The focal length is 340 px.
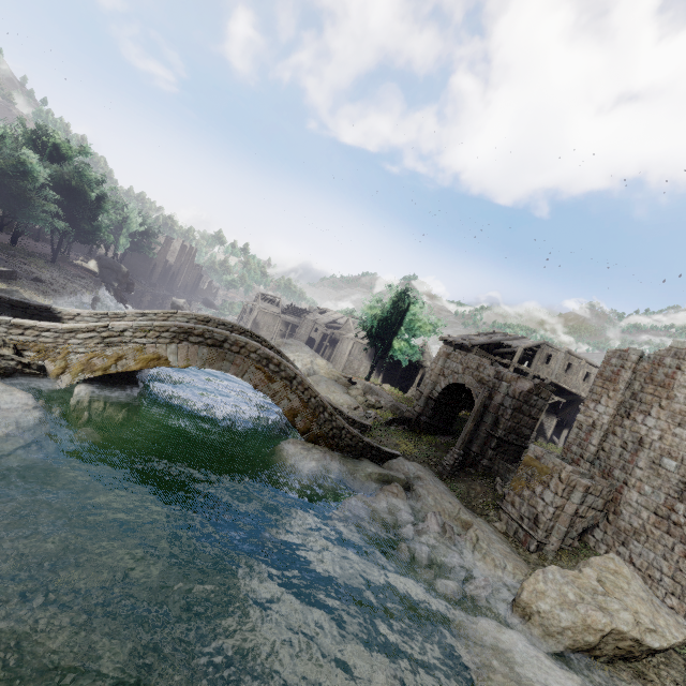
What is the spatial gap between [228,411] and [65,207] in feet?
104

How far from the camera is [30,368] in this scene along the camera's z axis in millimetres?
11820

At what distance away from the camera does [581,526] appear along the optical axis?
13641 mm

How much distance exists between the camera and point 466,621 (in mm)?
9500

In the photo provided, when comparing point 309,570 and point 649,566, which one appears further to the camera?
point 649,566

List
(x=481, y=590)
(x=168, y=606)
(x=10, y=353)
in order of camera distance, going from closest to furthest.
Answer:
(x=168, y=606)
(x=481, y=590)
(x=10, y=353)

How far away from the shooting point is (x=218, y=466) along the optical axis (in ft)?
45.3

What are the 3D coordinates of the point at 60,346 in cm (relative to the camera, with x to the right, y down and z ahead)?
(-1016, 13, 1234)

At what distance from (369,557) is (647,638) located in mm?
7534

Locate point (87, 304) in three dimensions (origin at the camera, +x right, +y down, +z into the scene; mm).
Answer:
(-21311, -3172, 28594)

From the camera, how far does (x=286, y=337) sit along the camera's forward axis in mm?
74938

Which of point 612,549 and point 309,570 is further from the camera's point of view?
point 612,549

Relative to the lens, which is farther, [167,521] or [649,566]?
[649,566]

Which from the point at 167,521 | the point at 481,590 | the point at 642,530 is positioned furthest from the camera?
the point at 642,530

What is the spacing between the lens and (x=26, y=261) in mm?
30328

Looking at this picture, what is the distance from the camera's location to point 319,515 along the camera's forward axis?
12.9 m

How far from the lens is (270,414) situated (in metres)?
20.6

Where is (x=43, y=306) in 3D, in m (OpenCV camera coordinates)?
(-13.02, -1.61, 14.91)

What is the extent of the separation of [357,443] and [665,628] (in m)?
11.8

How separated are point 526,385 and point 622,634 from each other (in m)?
11.9

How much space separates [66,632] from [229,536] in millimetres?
4346

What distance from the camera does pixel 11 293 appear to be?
15.3 metres

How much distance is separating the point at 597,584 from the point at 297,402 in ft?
39.2
